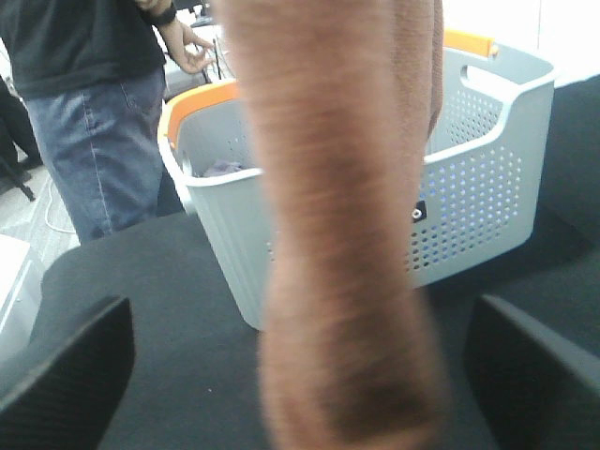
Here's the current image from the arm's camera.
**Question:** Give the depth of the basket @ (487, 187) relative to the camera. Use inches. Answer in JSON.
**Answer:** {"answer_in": 14.5}

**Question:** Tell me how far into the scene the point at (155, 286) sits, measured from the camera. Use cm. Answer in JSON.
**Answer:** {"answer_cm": 48.4}

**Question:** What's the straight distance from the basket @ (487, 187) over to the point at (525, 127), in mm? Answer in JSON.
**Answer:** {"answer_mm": 51}

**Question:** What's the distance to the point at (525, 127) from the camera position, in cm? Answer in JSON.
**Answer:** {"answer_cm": 34.7}

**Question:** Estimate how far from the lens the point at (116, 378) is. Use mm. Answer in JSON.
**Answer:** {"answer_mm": 109}

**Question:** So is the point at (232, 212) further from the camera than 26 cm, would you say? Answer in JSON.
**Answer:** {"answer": true}

